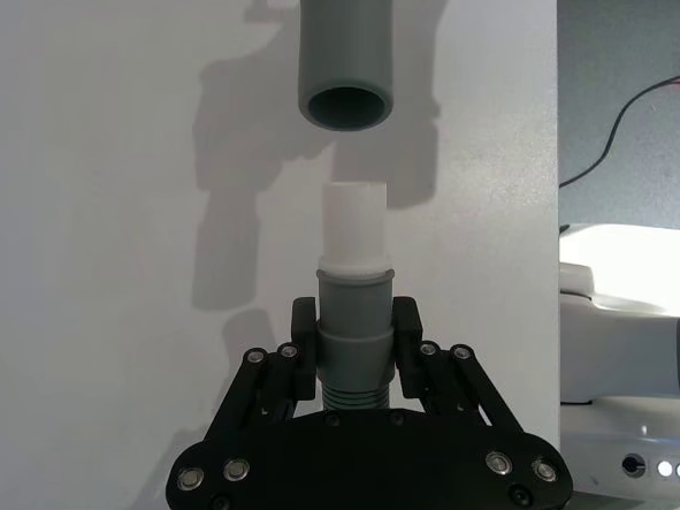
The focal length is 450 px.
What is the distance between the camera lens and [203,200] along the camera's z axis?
24.1 cm

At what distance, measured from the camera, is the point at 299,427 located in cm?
11.2

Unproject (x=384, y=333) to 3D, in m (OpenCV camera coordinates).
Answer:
(0.016, 0.027, 0.157)

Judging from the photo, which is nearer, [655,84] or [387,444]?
[387,444]

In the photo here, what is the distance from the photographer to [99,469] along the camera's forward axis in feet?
0.639

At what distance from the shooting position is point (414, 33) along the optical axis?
286 mm

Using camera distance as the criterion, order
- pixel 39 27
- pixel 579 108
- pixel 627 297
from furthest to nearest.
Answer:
pixel 579 108 > pixel 627 297 > pixel 39 27

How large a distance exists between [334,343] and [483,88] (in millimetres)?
206

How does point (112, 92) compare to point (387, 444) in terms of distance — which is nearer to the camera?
point (387, 444)

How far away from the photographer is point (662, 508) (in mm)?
915

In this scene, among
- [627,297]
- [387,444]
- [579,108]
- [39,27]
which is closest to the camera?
[387,444]

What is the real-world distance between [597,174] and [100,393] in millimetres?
1159

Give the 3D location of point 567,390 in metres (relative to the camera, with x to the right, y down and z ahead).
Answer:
(0.330, 0.197, 0.649)

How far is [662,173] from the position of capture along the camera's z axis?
1097 millimetres

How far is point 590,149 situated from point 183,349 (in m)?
1.143

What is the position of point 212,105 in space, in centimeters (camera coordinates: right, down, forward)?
(-7.3, -8.5, 25.8)

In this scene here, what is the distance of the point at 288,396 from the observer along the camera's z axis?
14.2 centimetres

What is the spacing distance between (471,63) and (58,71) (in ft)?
0.792

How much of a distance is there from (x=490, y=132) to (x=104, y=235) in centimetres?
22.6

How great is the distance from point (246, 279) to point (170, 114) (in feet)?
0.339

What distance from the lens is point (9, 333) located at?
205mm

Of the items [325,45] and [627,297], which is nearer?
[325,45]

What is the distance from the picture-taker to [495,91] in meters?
0.284
